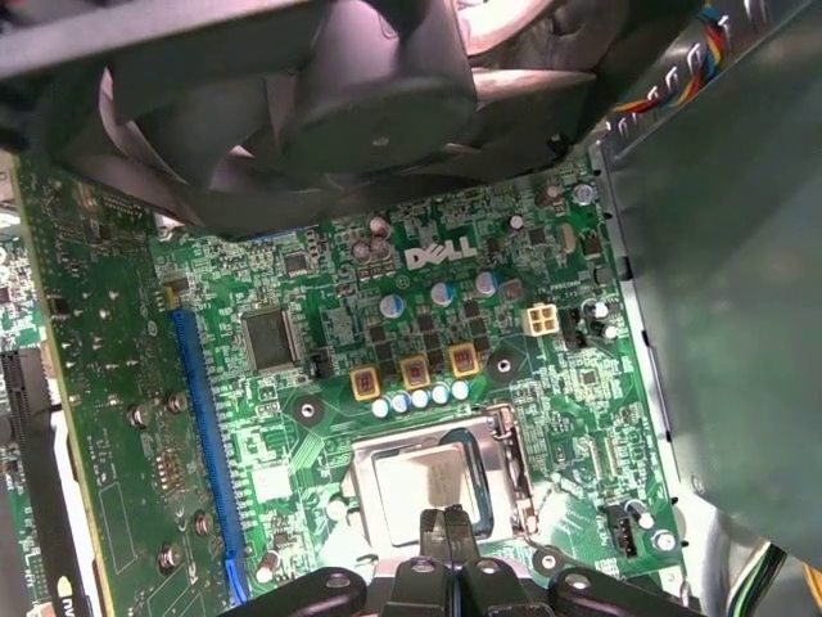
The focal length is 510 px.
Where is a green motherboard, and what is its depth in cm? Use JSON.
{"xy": [355, 334], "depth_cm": 18.9}
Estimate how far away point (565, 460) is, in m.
0.188
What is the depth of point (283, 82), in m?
0.082
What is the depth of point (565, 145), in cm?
12.2
